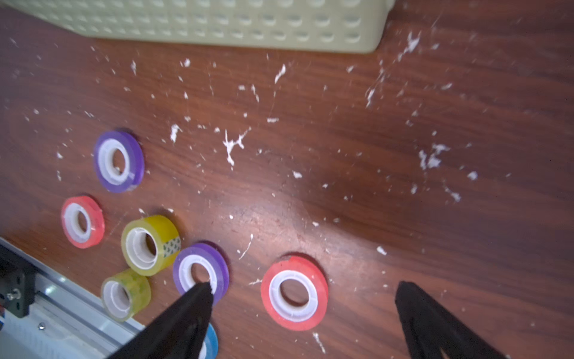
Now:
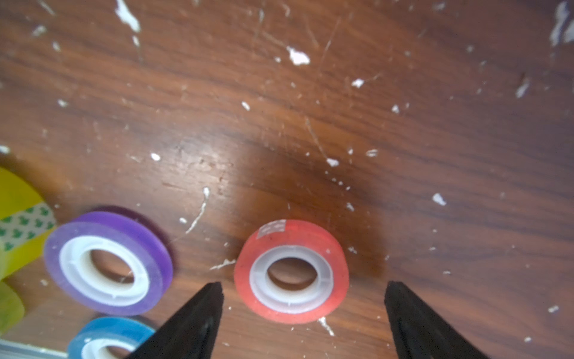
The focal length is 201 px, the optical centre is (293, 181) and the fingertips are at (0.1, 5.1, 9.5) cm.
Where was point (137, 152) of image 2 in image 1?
[223, 214]
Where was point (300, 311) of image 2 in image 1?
[298, 320]
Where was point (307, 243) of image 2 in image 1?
[300, 270]
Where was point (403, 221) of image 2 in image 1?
[362, 264]
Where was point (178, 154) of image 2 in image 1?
[241, 216]
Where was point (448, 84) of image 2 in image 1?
[371, 186]
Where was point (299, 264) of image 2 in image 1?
[299, 287]
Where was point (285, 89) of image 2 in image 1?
[291, 188]
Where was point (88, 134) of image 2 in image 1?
[205, 205]
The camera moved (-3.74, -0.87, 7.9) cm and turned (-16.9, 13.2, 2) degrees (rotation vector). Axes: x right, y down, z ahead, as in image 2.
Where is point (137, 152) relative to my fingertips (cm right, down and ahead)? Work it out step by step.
In image 1: (223, 214)
Lens distortion: small
With the camera's turn undone = (223, 214) rotated by (16.9, -13.2, -2) degrees = (166, 158)
Shift in x = 166 − 137 = 29 px
Pixels from centre = 166 − 293 = -127 px
Depth = (focal length × move right − pixels from centre × move ahead) ÷ shift = (201 × (-3.74) − (-127) × 7.9) ÷ 29 = (-751.74 − (-1003.3)) ÷ 29 = 251.56 ÷ 29 = 8.7 cm
Right of the camera = (x − centre x) × depth ÷ focal length = (137 − 293) × 8.7 ÷ 201 = -6.8 cm
Down from the camera = (y − centre y) × depth ÷ focal length = (152 − 181) × 8.7 ÷ 201 = -1.3 cm
From the fingertips = (right, down, depth) − fingertips = (-6.8, -1.3, 8.7) − (0.1, 5.1, 9.5) = (-6.9, -6.4, -0.8) cm
Would the fingertips close on that exact spot? no
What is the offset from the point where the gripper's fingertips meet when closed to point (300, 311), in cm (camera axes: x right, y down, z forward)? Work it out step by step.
In image 1: (298, 320)
Lens distortion: small
With the camera's turn undone = (298, 320) rotated by (16.9, -13.2, -2) degrees = (257, 247)
Shift in y = 247 − 311 = -64 px
Pixels from centre = 247 − 181 = 66 px
Depth = (focal length × move down − pixels from centre × move ahead) ÷ shift = (201 × (-0.87) − 66 × 7.9) ÷ (-64) = (-174.87 − 521.4) ÷ (-64) = -696.27 ÷ (-64) = 10.9 cm
Right of the camera ≈ 0.4 cm
Down from the camera ≈ 6.6 cm
From the fingertips = (right, down, depth) − fingertips = (0.4, 6.6, 10.9) − (0.1, 5.1, 9.5) = (0.3, 1.5, 1.4) cm
Would the fingertips close on that exact spot? no
